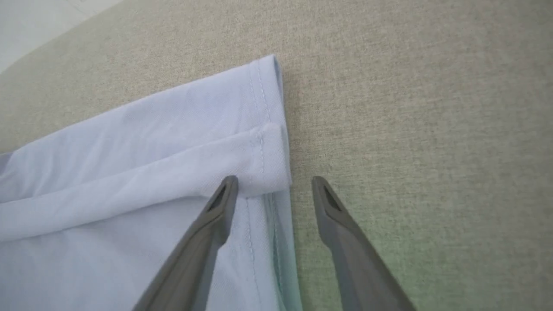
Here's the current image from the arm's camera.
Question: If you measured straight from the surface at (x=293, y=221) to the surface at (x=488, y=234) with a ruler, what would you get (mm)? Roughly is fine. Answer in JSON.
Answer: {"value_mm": 90}

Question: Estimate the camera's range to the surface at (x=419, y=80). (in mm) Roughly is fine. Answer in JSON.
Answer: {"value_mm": 120}

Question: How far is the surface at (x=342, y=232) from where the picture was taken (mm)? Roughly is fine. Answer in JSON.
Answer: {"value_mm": 75}

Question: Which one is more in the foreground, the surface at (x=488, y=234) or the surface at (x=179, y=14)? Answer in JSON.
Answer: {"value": "surface at (x=488, y=234)"}

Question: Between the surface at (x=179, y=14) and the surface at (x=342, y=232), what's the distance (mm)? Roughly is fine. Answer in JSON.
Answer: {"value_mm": 264}

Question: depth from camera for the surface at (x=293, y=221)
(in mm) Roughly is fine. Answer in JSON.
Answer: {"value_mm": 119}

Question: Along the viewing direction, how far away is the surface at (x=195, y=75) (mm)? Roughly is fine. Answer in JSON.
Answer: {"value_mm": 171}

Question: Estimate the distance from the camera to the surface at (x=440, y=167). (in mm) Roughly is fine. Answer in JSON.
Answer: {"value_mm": 105}

